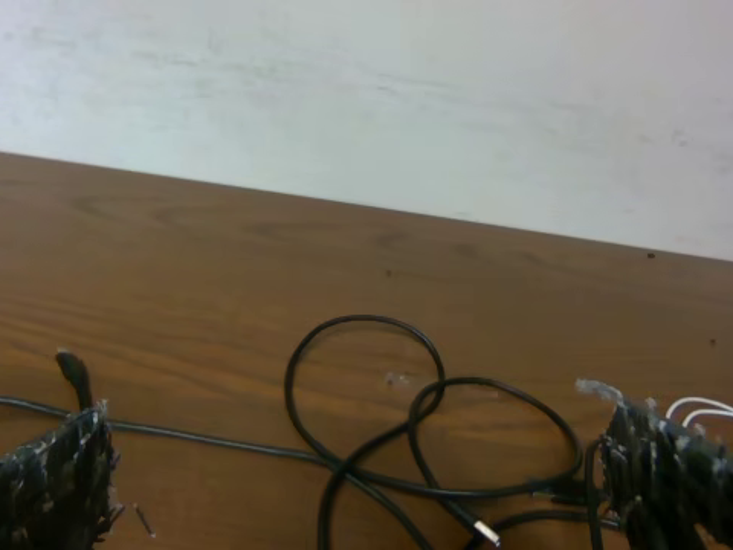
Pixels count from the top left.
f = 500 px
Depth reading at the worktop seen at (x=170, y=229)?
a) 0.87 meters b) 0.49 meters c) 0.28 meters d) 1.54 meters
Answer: b) 0.49 meters
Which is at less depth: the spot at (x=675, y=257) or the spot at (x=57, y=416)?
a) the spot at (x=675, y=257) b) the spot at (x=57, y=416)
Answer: b) the spot at (x=57, y=416)
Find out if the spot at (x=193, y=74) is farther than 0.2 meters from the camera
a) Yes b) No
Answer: a) Yes
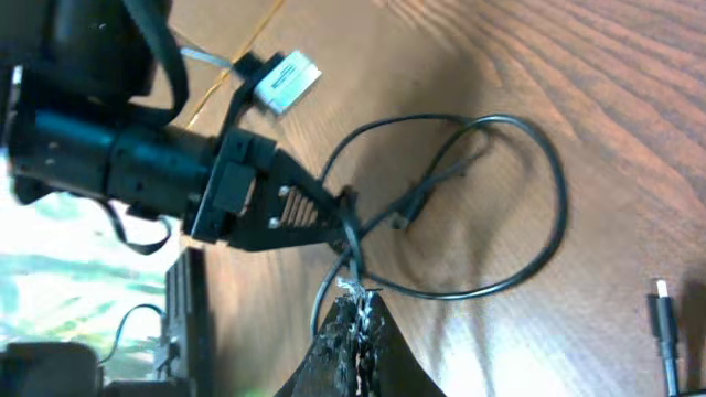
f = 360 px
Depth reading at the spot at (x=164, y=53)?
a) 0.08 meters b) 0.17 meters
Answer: b) 0.17 meters
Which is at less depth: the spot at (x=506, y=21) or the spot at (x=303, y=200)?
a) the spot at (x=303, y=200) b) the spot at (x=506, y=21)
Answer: a) the spot at (x=303, y=200)
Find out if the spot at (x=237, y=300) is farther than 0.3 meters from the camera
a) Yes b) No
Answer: a) Yes
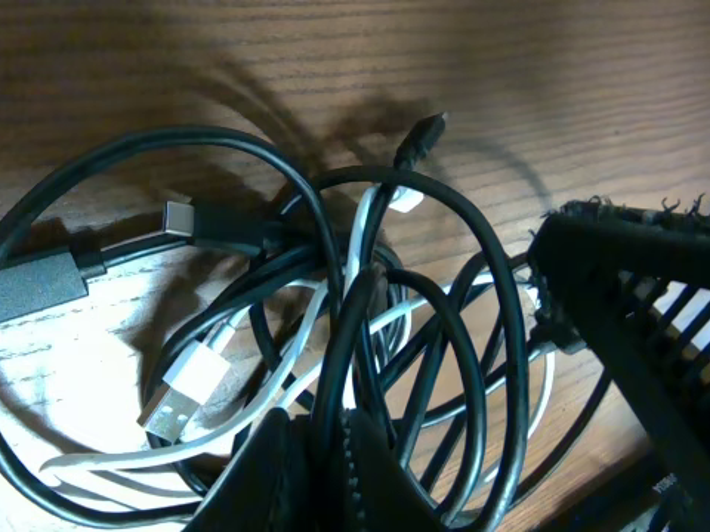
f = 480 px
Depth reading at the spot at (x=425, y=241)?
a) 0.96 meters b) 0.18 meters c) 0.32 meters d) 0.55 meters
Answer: b) 0.18 meters
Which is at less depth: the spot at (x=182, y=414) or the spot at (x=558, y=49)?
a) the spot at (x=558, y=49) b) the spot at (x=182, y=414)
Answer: b) the spot at (x=182, y=414)
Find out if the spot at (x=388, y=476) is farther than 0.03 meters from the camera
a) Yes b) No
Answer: a) Yes
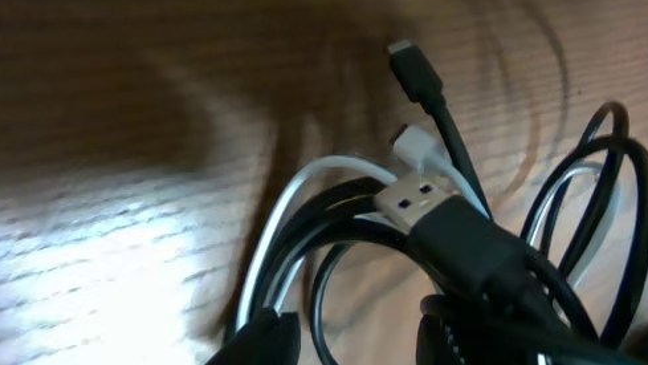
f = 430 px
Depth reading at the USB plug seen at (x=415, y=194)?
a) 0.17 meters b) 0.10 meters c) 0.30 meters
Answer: b) 0.10 meters
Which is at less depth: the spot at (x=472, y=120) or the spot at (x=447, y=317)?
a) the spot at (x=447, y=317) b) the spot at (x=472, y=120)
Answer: a) the spot at (x=447, y=317)
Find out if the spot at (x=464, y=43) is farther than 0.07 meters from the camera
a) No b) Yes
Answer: b) Yes
